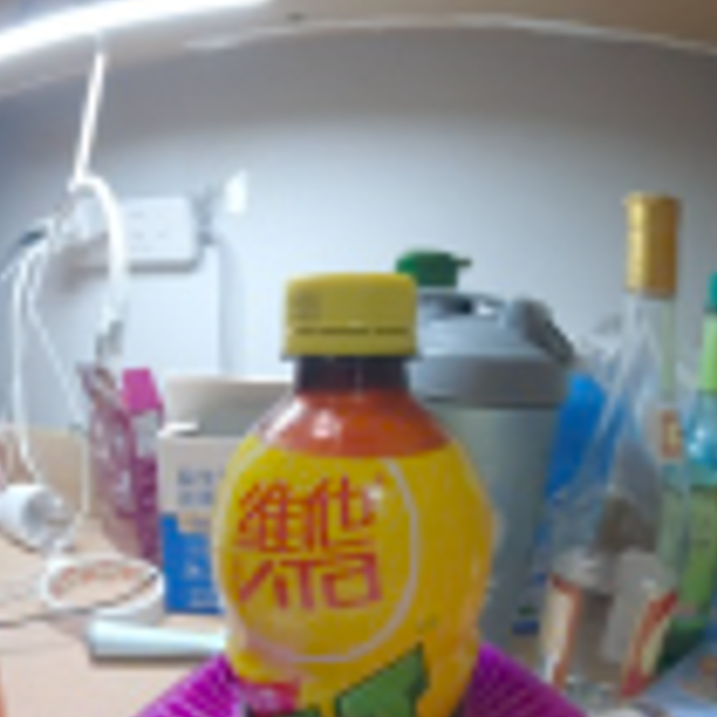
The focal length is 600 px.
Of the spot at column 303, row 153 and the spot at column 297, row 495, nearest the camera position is the spot at column 297, row 495.
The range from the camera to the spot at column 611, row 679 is 0.260 metres.
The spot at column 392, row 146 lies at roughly 0.590 metres from the camera.
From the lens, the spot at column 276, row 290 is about 0.629 metres away.
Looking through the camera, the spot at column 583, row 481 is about 0.283 metres away.
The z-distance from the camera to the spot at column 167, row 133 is 0.635 metres.
